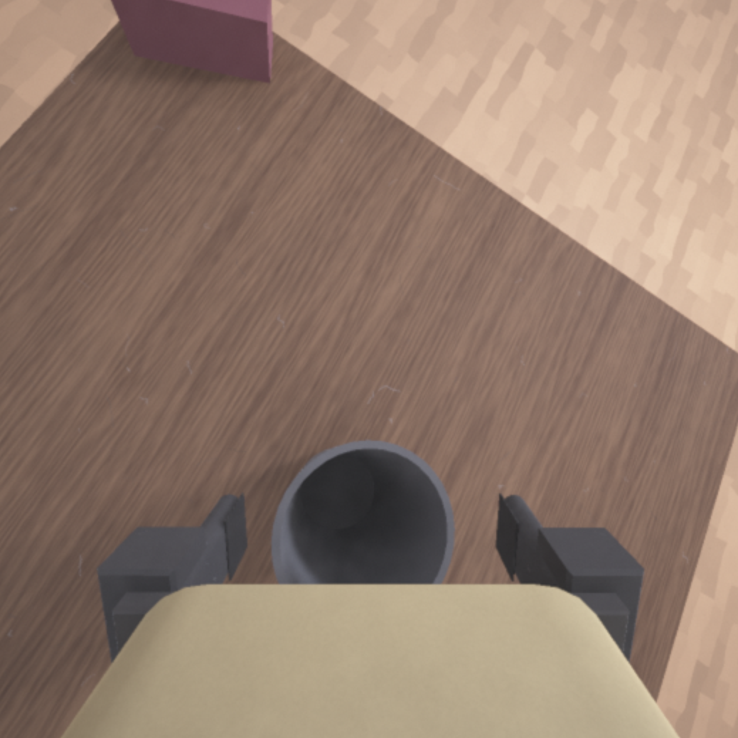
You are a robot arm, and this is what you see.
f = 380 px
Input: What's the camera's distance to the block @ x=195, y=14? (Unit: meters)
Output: Depth: 0.203m.
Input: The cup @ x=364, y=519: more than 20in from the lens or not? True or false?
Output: False.
